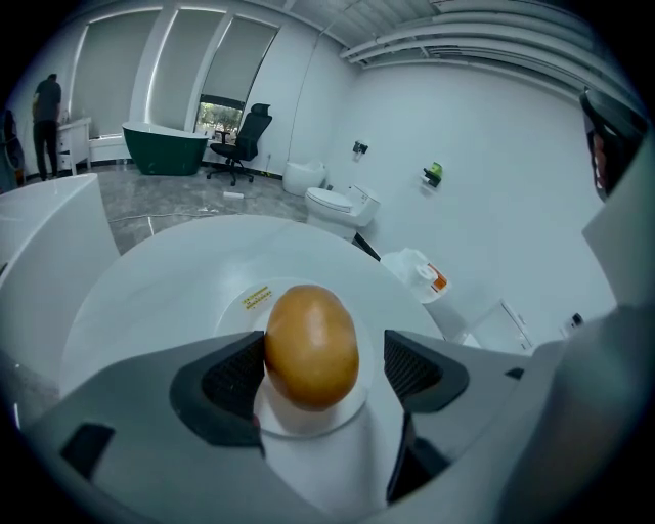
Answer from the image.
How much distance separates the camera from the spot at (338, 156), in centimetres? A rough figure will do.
about 220 cm

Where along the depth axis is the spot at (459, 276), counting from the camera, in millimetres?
about 1057 mm

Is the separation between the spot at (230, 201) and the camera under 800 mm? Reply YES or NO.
NO

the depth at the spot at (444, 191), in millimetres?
about 1124 mm

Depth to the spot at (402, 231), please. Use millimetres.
about 1480 mm

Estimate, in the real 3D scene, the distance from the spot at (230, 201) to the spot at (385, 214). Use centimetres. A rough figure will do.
about 171 cm

